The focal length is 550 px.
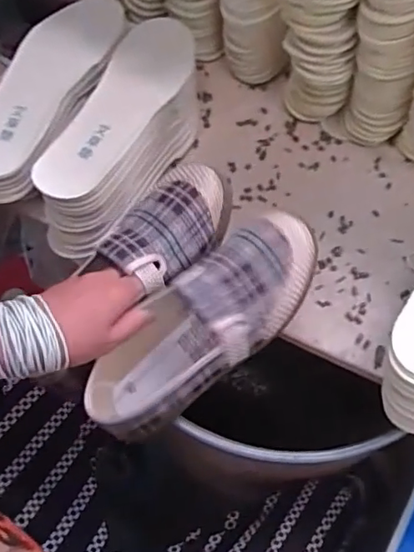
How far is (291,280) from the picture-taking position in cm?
46.7

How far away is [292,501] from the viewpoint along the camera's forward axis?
581 millimetres

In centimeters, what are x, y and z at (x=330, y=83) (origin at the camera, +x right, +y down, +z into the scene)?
(12.5, -19.2, 56.6)

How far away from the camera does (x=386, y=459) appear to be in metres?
0.96

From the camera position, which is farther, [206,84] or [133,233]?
[206,84]

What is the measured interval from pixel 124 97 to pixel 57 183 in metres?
0.11

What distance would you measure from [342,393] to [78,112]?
76.6 centimetres

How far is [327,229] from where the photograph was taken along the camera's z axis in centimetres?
57.0

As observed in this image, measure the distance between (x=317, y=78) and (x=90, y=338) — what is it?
0.34 meters

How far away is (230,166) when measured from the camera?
60.9 cm

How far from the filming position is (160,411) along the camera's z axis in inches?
17.90

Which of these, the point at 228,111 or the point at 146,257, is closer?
the point at 146,257

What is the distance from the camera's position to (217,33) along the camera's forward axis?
65.4 cm

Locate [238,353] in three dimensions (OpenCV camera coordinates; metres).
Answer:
(0.027, 0.066, 0.465)

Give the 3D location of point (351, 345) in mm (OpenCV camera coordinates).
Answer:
(137, 66, 512)

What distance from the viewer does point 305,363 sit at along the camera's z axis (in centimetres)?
111.2

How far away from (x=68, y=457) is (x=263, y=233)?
0.32 m

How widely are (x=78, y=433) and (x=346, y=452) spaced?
0.958 feet

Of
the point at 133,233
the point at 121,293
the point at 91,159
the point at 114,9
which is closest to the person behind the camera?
the point at 121,293

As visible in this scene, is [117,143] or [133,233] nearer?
[133,233]

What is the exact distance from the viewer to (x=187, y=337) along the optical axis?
508 millimetres

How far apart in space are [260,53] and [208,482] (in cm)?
69.6

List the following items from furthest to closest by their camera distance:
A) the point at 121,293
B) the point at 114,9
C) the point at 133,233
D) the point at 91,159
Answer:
1. the point at 114,9
2. the point at 91,159
3. the point at 133,233
4. the point at 121,293
